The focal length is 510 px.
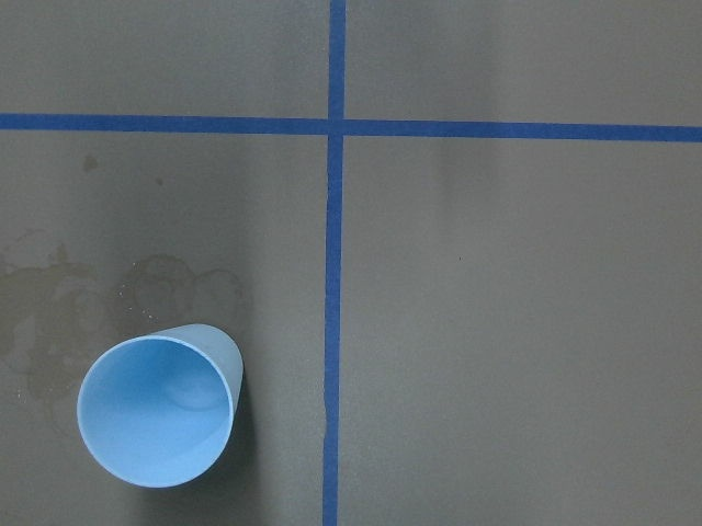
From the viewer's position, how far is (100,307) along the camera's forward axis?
0.327 meters

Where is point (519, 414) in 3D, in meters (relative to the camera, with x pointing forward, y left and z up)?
(0.341, -0.113, -0.104)

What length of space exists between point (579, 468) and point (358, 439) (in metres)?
0.154

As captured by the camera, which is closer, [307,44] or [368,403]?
[307,44]

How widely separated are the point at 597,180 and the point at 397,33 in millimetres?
160

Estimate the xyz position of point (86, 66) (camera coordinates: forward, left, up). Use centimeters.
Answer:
(31.4, 16.5, 12.2)

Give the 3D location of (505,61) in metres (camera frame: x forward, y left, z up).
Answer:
(0.322, -0.098, 0.127)

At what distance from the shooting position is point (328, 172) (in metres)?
0.324

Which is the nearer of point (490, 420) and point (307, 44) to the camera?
point (307, 44)

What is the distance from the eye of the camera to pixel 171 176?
12.65 inches

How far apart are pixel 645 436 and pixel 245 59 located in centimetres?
36.5

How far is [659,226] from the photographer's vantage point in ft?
1.094

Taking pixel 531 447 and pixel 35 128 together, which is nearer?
pixel 35 128

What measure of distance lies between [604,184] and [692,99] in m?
0.079

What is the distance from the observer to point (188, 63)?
0.316m

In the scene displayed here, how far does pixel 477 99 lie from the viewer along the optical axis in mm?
323

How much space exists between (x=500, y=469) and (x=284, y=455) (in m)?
0.147

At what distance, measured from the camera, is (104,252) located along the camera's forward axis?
1.063 ft

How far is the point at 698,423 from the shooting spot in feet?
1.134

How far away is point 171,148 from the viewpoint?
32.0 cm

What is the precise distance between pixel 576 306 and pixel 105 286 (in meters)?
0.308
